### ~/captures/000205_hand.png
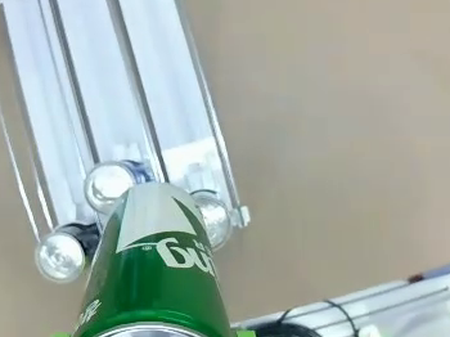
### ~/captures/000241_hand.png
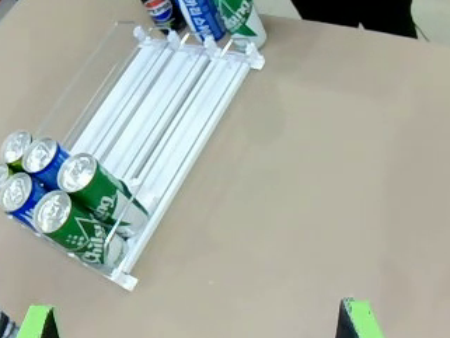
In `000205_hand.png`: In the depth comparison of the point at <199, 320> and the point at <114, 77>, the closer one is the point at <199, 320>.
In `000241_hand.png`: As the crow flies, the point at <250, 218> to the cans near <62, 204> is 22.5 cm.
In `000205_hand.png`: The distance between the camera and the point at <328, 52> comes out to 56.7 cm.
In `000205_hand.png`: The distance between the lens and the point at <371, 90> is 57.0 cm.
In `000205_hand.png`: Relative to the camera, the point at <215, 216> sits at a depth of 42.2 cm.
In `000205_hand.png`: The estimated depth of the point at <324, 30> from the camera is 56.5 cm.
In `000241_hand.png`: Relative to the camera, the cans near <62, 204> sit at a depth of 54.1 cm.
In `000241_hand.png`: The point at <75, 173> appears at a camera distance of 55.8 cm.
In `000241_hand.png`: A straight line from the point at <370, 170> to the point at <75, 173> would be 34.5 cm long.
